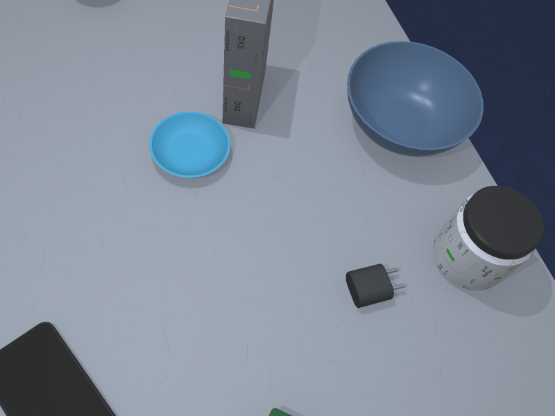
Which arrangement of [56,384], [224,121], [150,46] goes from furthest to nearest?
1. [150,46]
2. [224,121]
3. [56,384]

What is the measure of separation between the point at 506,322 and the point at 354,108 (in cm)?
28.8

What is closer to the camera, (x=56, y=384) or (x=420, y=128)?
(x=56, y=384)

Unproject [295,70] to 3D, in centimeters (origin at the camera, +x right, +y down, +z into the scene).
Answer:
(2.4, -18.3, 73.3)

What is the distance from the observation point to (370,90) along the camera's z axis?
2.331 ft

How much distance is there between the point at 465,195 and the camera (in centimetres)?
66.6

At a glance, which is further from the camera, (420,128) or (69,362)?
(420,128)

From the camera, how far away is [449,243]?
574 millimetres

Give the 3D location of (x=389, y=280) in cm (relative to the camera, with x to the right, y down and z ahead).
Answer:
(11.7, 7.6, 57.7)

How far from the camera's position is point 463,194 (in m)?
0.666

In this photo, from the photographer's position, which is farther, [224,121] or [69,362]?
[224,121]

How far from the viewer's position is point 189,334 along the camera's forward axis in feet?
1.809

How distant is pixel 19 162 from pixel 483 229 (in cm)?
50.5

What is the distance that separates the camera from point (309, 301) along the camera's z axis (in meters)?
0.581

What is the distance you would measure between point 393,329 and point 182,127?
33.7cm

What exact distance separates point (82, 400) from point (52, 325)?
0.080 meters

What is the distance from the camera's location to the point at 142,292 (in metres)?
0.567

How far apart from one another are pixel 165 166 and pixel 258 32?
0.612 ft

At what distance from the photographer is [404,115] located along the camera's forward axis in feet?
2.331

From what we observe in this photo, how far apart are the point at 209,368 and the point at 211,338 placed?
0.030 metres

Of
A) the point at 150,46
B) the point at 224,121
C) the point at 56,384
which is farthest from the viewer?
the point at 150,46

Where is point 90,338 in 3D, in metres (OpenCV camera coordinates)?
(-0.183, 0.128, 0.540)

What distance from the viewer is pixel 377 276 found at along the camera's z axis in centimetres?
57.7
